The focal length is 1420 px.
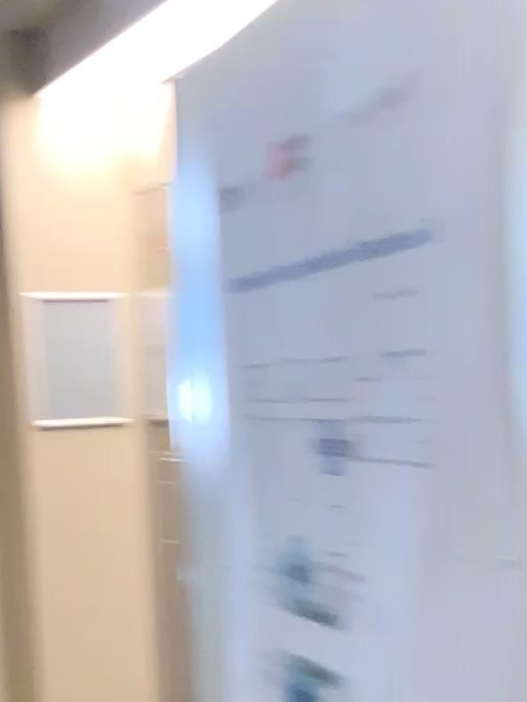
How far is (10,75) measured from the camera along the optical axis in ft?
15.9

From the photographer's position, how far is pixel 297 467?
1.74 m

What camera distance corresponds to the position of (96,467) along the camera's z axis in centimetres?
496

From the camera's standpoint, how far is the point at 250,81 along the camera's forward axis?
6.14 ft

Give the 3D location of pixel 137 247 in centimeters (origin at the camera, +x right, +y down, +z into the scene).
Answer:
(-43, -34, 498)

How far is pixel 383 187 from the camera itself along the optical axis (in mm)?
1465

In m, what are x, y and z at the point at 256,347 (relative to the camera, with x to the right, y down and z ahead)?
(-0.01, 0.00, 1.88)

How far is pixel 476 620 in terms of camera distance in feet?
4.19

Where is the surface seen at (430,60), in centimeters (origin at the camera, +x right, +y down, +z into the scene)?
(15, -27, 135)

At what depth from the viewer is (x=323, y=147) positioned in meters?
1.63

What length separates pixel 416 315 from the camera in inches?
54.8

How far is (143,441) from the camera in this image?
16.4 feet
